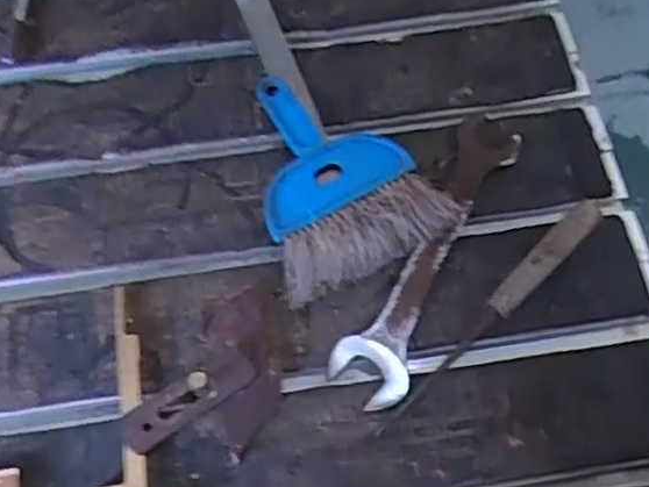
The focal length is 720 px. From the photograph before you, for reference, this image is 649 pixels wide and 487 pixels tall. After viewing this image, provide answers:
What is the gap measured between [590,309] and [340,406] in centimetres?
19.8

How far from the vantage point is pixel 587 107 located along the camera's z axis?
0.614 metres

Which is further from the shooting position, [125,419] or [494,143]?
[494,143]

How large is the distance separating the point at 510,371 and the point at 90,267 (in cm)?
32.2

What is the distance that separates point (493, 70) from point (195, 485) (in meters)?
0.419

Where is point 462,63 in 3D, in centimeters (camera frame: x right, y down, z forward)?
(12.2, -15.9, 63.9)

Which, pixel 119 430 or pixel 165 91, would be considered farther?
pixel 165 91

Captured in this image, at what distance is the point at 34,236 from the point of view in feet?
1.790

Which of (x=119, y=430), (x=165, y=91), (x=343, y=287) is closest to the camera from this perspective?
(x=119, y=430)

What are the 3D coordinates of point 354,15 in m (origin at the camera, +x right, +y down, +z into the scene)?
(0.030, -0.234, 0.742)

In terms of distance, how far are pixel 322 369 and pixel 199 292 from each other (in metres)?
0.109

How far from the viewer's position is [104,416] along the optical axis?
19.81 inches

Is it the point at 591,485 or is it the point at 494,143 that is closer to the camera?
the point at 591,485

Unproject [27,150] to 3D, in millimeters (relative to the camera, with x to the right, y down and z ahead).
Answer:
(-240, -75, 576)

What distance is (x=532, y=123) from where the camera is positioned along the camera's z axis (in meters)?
0.611

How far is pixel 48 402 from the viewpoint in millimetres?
504

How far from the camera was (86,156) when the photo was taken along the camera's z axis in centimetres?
58.3

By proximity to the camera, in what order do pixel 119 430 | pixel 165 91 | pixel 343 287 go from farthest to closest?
pixel 165 91, pixel 343 287, pixel 119 430

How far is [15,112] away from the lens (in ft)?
1.906

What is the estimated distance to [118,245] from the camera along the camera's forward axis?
0.548 m

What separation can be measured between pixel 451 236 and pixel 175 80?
26.8 cm

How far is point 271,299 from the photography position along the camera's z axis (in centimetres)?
53.2

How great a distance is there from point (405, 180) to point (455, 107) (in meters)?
0.096
